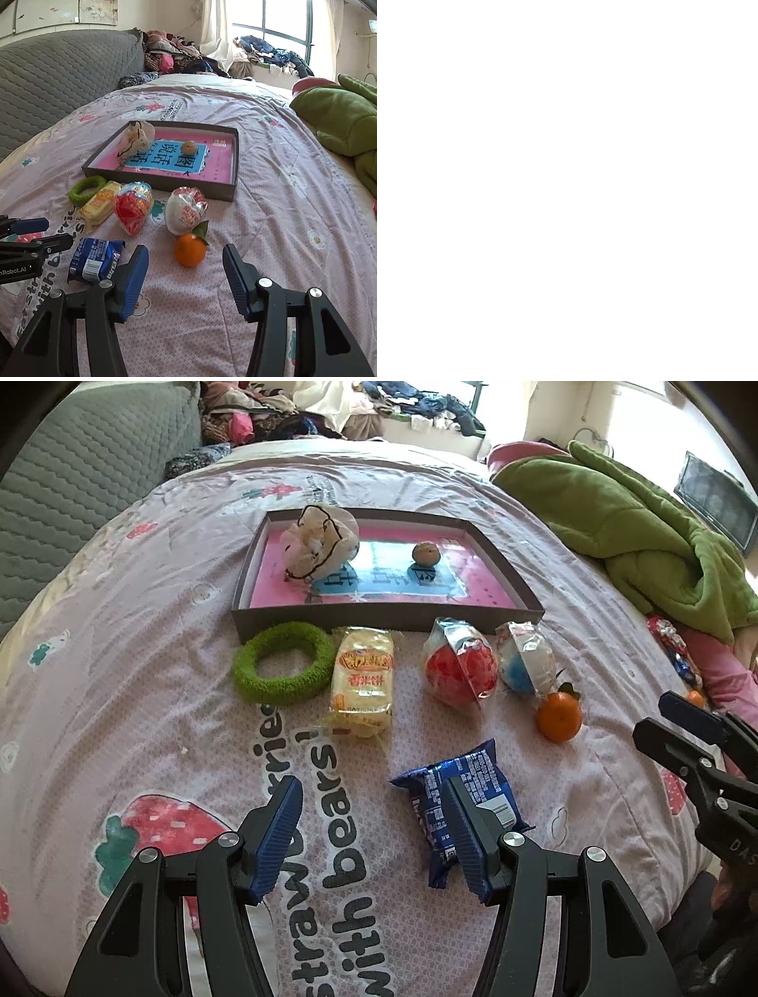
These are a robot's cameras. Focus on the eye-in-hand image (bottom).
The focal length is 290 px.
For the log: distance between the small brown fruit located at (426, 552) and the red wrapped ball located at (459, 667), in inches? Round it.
8 inches
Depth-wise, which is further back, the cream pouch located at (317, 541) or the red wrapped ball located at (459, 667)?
the cream pouch
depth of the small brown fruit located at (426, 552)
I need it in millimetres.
298 millimetres
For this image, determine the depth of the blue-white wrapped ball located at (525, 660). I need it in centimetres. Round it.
19 centimetres
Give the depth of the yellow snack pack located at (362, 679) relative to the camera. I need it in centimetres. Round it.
18 centimetres
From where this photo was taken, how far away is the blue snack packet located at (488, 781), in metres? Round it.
0.15 metres
